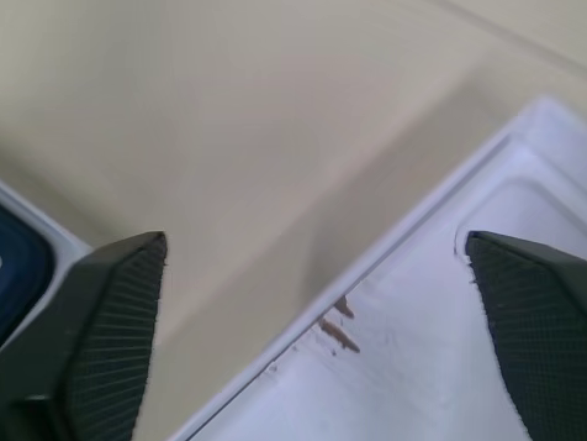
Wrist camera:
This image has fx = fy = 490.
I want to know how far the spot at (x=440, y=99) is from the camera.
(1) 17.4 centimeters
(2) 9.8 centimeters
1
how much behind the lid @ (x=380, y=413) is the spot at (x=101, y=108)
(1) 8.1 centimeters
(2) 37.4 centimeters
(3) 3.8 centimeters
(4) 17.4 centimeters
3
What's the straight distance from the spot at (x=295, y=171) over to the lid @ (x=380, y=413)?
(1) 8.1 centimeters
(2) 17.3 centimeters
1
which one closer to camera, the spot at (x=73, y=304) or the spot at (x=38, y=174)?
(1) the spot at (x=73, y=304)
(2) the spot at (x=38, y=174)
1
